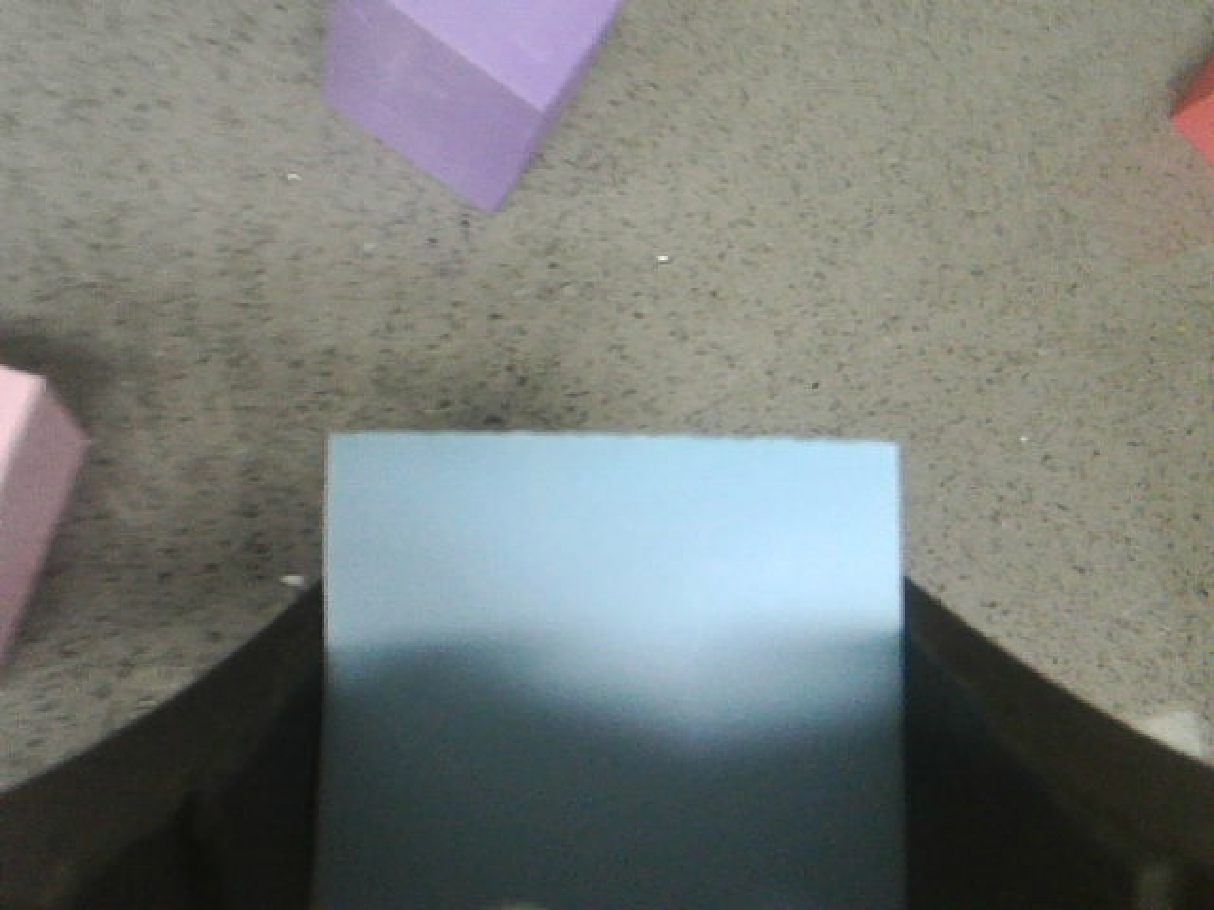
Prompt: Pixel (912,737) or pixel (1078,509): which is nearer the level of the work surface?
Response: pixel (1078,509)

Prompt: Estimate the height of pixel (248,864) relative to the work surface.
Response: 167 millimeters

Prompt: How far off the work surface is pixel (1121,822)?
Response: 201 millimeters

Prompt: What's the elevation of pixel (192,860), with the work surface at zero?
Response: 176 millimeters

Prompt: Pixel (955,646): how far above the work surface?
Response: 177 millimeters

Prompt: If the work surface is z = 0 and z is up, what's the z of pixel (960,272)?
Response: 0 millimeters

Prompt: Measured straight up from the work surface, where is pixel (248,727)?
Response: 168 millimeters

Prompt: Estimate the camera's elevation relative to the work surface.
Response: 257 millimeters

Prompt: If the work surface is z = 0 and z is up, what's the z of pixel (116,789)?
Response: 175 millimeters

